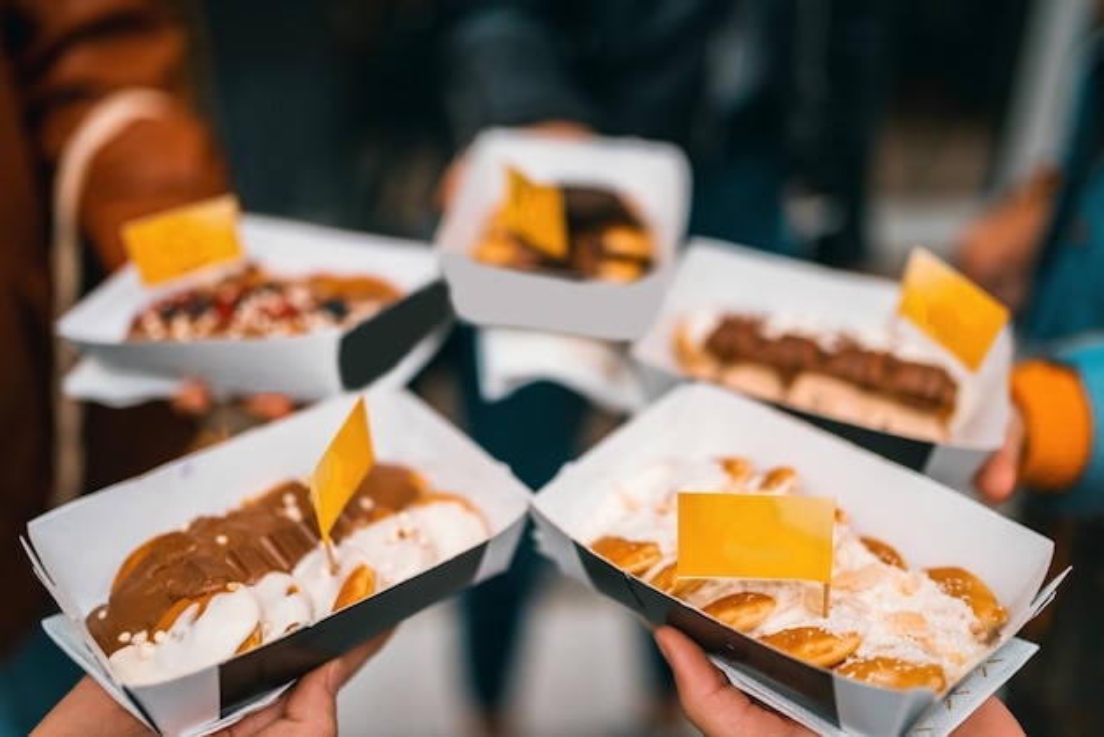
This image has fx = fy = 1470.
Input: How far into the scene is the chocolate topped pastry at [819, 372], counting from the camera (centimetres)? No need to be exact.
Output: Roughly 65 centimetres
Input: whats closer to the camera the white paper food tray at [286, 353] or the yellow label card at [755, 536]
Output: The yellow label card
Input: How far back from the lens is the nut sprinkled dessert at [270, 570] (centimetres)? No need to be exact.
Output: Roughly 56 centimetres
